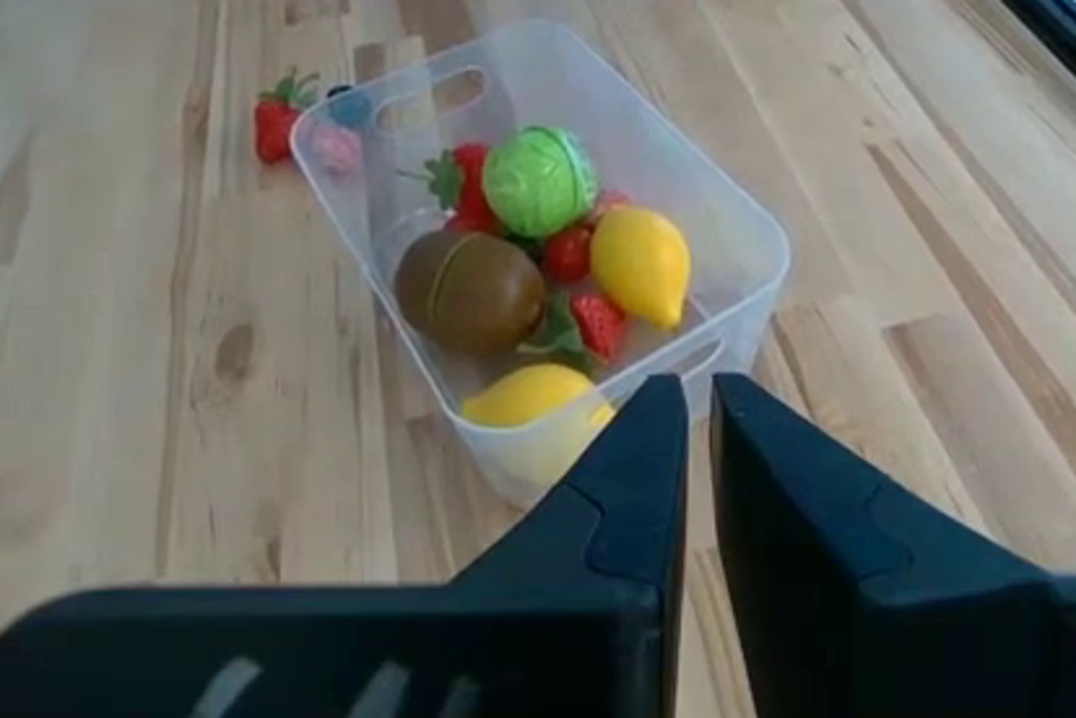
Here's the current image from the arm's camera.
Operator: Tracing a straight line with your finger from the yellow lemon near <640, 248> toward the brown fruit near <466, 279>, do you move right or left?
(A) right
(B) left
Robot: B
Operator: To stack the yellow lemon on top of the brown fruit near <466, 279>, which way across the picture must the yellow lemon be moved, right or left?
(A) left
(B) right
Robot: A
